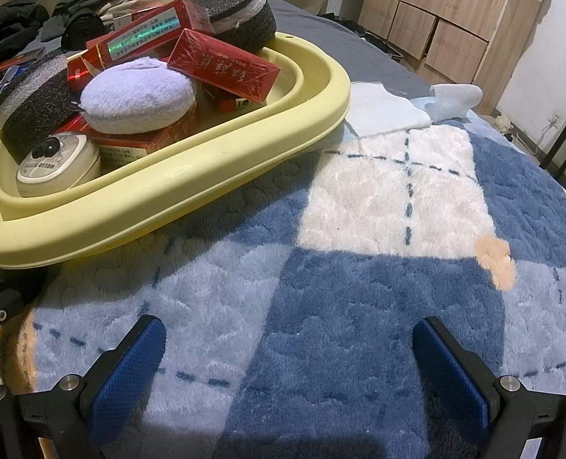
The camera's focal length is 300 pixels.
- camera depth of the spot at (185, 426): 8.2 cm
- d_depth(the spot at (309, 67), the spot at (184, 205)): 7.7 cm
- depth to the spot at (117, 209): 9.7 cm
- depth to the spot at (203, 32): 13.9 cm
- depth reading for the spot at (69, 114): 14.6 cm
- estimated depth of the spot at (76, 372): 8.6 cm
